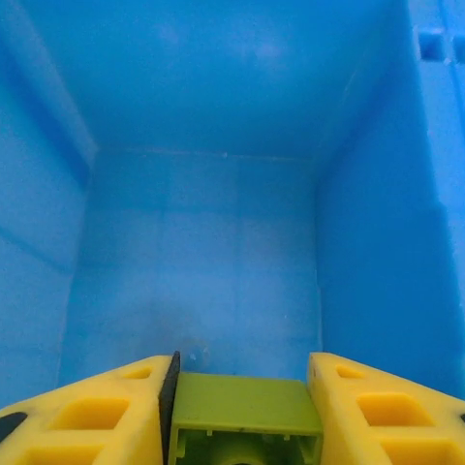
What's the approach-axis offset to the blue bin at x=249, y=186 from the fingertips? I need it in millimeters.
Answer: about 135 millimetres
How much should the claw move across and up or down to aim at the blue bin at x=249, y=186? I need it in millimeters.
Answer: right by 4 millimetres, up by 3 millimetres
